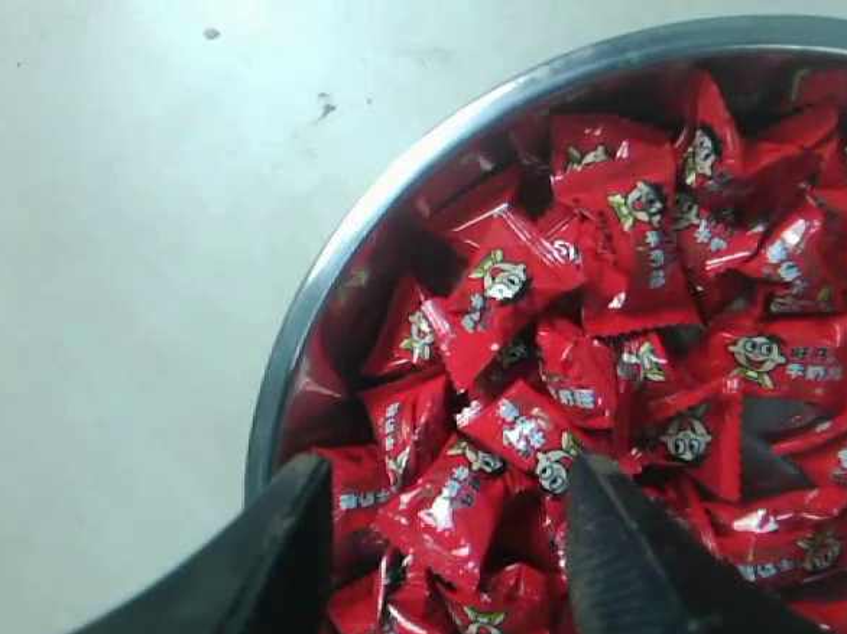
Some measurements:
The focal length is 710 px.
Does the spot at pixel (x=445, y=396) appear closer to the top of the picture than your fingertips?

Yes.

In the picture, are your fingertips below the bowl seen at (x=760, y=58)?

Yes.

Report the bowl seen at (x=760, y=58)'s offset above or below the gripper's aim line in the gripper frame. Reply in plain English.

In tool coordinates, the vertical delta from the gripper's pointing axis to the bowl is 7.0 cm up.

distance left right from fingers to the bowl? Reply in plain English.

Relative to the jaws, the side-to-side position of the bowl is 7.1 cm right.

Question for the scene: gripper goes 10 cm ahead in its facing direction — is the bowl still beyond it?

no

